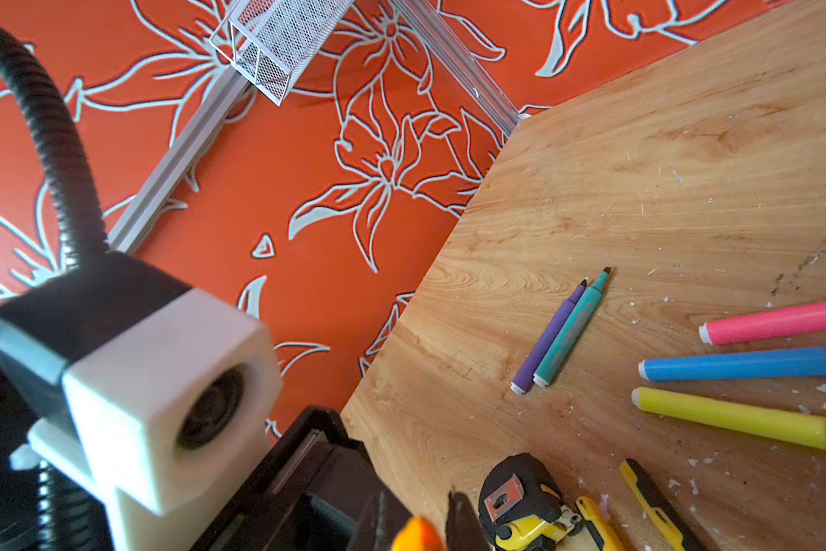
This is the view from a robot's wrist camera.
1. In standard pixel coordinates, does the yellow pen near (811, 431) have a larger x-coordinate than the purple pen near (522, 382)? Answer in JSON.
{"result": "yes"}
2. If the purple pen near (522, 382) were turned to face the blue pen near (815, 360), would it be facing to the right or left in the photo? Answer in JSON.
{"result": "right"}
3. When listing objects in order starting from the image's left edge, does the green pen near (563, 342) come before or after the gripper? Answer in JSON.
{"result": "after"}
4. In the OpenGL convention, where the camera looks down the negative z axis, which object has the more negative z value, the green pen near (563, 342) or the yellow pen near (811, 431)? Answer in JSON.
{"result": "the green pen"}
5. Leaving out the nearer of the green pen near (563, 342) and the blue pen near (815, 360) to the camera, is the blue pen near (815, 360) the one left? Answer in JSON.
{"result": "no"}
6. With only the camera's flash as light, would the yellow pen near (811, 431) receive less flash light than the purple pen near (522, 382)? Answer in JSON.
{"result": "no"}
